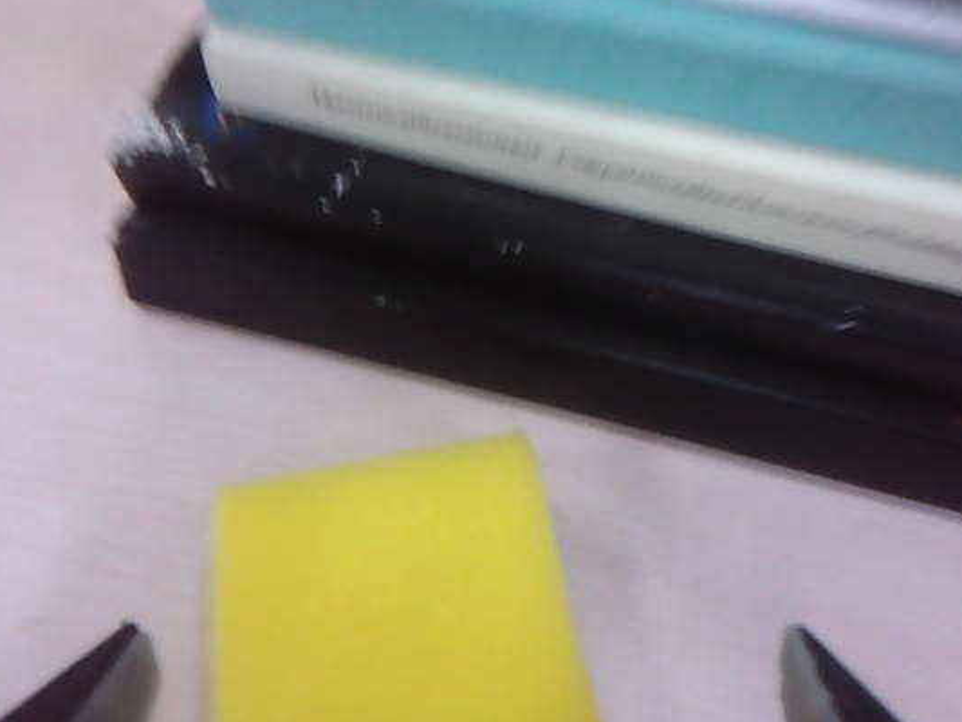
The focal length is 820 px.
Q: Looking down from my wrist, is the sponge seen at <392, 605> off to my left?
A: Yes.
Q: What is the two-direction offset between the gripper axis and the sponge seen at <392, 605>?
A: Left: 2.0 cm, down: 4.9 cm.
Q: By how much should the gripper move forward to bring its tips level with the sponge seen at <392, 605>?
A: Roughly 4.8 cm.
